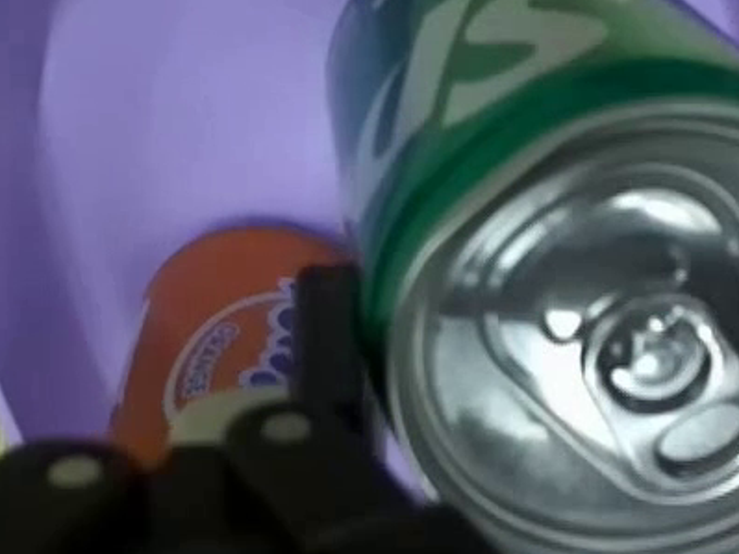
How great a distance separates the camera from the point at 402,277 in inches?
5.63

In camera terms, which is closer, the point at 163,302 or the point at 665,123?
the point at 665,123

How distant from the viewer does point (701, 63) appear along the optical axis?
14.0cm

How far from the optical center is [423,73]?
0.17 metres

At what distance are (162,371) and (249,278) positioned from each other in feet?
0.10

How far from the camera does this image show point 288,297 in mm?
275

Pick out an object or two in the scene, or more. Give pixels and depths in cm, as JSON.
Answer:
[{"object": "purple plate", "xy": [167, 43], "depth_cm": 28.2}]

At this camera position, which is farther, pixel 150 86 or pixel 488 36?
pixel 150 86

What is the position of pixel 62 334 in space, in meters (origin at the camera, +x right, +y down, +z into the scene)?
(-0.071, 0.013, 0.314)

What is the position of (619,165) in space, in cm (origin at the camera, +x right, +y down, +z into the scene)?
(2.5, -1.1, 13.7)

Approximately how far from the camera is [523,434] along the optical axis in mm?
148

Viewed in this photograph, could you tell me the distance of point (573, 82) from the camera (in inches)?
5.64

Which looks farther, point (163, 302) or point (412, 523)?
point (163, 302)

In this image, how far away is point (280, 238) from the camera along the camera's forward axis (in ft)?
0.98

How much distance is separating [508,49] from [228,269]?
13.7 cm

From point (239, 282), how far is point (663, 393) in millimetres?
147

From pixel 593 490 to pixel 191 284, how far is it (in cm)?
14.9

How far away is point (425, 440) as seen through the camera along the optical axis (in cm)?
14.9
